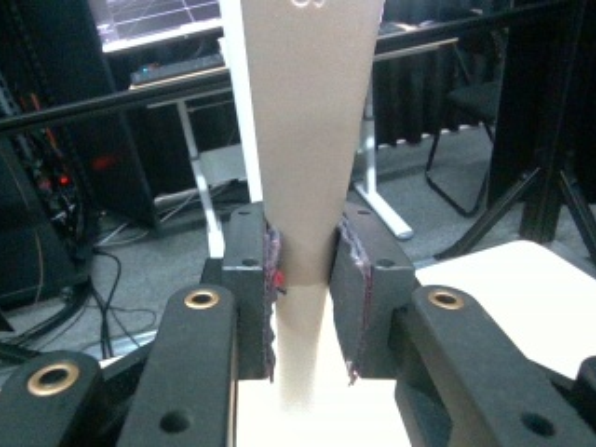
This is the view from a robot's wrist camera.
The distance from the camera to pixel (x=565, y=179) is 1.3 m.
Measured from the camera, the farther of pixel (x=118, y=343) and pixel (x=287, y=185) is pixel (x=118, y=343).
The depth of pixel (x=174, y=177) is 2.1 m.
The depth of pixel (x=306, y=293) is 0.1 m.
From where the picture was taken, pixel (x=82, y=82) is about 1.4 m away.
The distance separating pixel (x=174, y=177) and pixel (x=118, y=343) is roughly 1.0 m.
